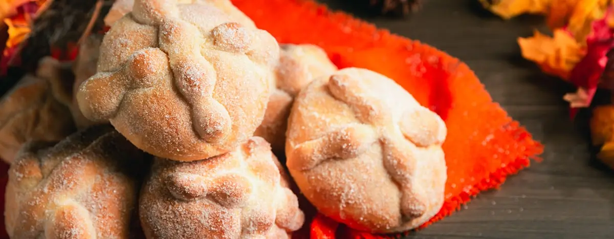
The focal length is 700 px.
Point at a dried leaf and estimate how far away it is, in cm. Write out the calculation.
Pixel: (552, 52)
Edge pixels: (518, 43), (580, 59)
Size in the image = √((580 − 518)² + (59 − 43)²) = 64 px
Physical size ≈ 5.0 cm
Depth = focal length × physical size / size in the image = 700 × 5.0 / 64 = 54.7 cm
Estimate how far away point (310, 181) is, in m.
0.424
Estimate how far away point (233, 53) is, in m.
0.395
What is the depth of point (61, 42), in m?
0.502
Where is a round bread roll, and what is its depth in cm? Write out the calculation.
Pixel: (366, 152)
Edge pixels: (304, 89), (430, 217)
Size in the image = √((430 − 304)² + (217 − 89)²) = 180 px
Physical size ≈ 11.0 cm
Depth = focal length × physical size / size in the image = 700 × 11.0 / 180 = 42.8 cm
